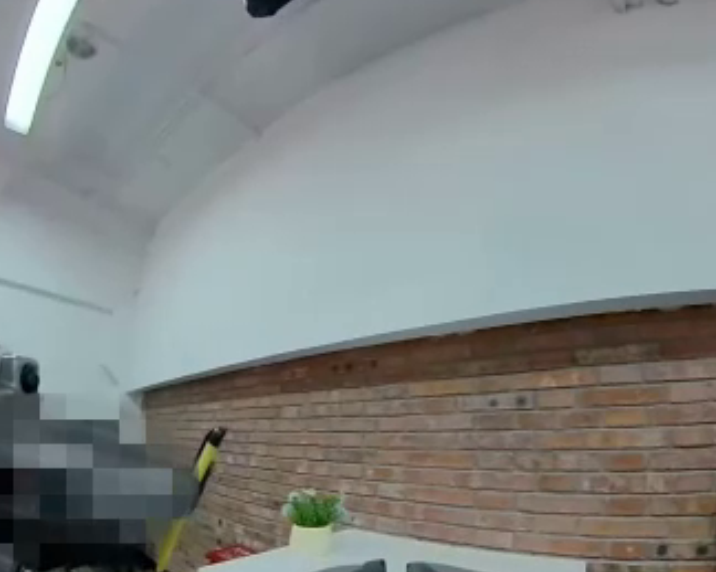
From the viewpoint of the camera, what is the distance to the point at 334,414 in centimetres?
136.3

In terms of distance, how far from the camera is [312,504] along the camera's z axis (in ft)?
2.91

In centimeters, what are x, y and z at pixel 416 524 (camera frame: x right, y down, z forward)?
(19.5, 81.2, 93.6)

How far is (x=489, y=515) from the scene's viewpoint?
81.2 centimetres

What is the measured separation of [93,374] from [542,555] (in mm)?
4001

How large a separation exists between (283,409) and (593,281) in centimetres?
143.4

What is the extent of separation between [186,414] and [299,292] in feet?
4.95

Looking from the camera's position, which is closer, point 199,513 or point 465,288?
point 465,288

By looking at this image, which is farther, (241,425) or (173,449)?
(173,449)

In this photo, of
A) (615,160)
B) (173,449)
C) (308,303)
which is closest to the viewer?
(615,160)

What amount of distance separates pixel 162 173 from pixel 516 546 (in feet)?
13.30

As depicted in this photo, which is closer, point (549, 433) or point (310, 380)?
point (549, 433)

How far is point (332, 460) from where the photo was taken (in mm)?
1273

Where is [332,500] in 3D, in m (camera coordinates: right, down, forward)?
(-0.097, 0.680, 0.925)

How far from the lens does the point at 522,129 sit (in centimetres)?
113.9

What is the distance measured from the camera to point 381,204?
143.7 centimetres

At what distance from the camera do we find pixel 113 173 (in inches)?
127.93

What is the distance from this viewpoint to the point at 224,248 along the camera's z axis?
227.7 centimetres

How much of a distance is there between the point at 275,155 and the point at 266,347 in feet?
4.52

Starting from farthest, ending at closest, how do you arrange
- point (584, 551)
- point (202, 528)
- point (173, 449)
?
point (173, 449)
point (202, 528)
point (584, 551)

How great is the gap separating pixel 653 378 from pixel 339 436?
1169mm

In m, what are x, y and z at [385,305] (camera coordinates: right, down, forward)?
(0.100, 0.070, 1.232)

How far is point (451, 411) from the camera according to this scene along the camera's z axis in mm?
1045
